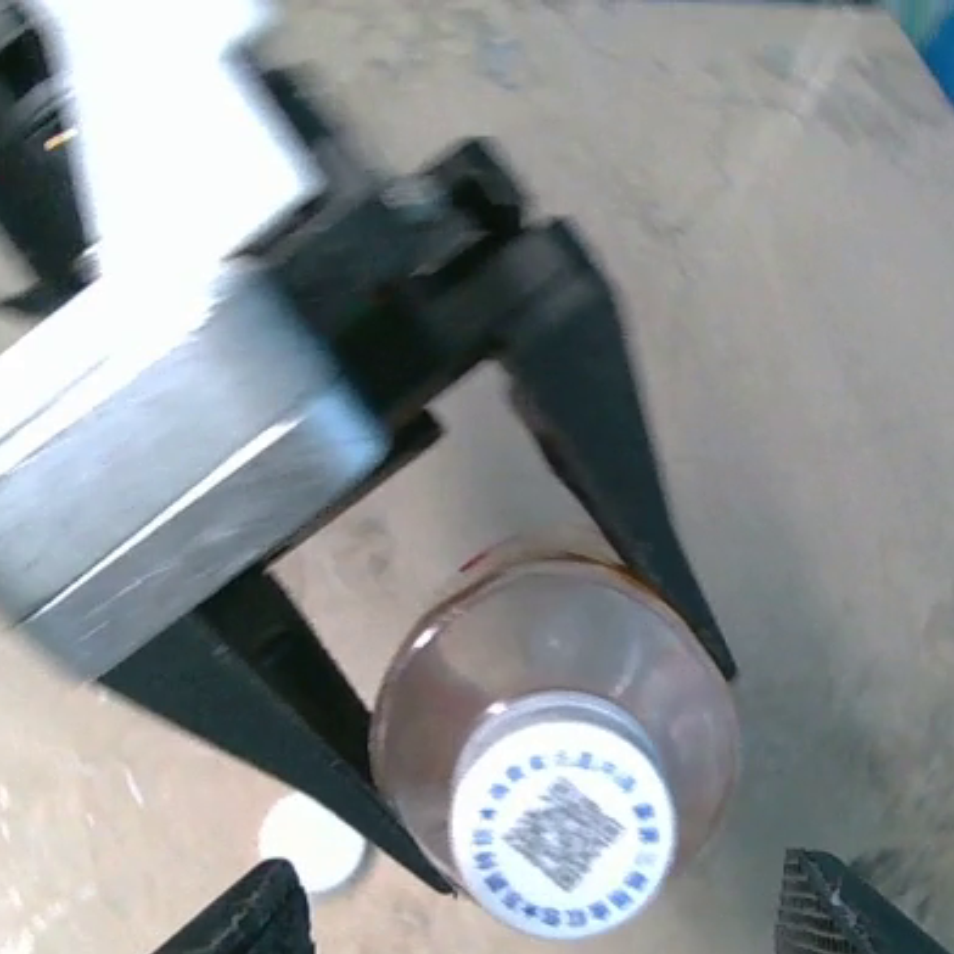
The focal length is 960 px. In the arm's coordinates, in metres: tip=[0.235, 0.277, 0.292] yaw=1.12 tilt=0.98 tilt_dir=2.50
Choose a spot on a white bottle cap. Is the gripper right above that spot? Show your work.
White bottle cap: pixel (560, 814)
Where the gripper would land: (486, 937)
Offset right in the image ≈ 0.008 m
Offset up in the image ≈ 0.014 m
Image right, in the arm's axes = (cos(yaw), sin(yaw)) = (cos(1.12), sin(1.12)) = (0.436, 0.900)
Image up, in the arm's axes = (-sin(yaw), cos(yaw)) = (-0.900, 0.436)
Move = offset right × image right + offset up × image up = 0.008 × (0.436, 0.900) + 0.014 × (-0.900, 0.436) = (-0.009, 0.013) m
New position = tip + move = (0.235, 0.277) + (-0.009, 0.013) = (0.226, 0.290) m
Distance to move = √((-0.009)² + 0.013²) = 0.016 m
Lined up (within 0.02 m)? 0.016 < 0.02, so yes
